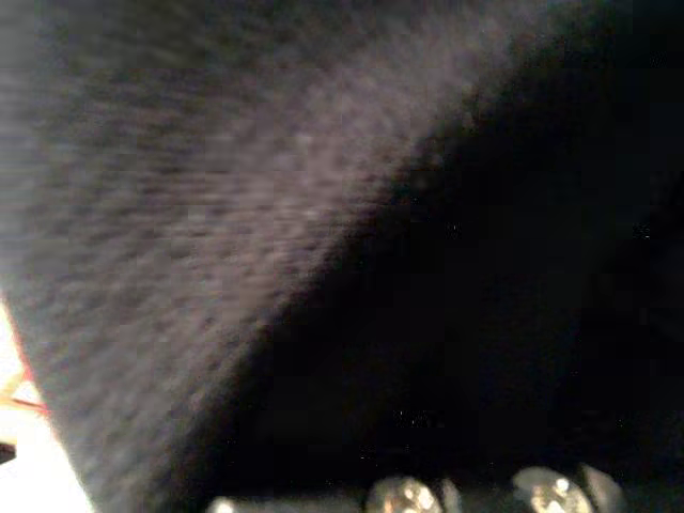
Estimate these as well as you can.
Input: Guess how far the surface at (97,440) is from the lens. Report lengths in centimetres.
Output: 5.4 centimetres
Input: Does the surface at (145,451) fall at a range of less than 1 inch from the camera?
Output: Nope
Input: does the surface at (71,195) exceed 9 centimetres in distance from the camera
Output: Nope
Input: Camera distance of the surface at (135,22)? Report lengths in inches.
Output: 2.6 inches
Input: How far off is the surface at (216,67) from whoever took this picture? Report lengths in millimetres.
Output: 56 millimetres
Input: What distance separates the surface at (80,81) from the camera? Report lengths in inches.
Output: 2.7 inches
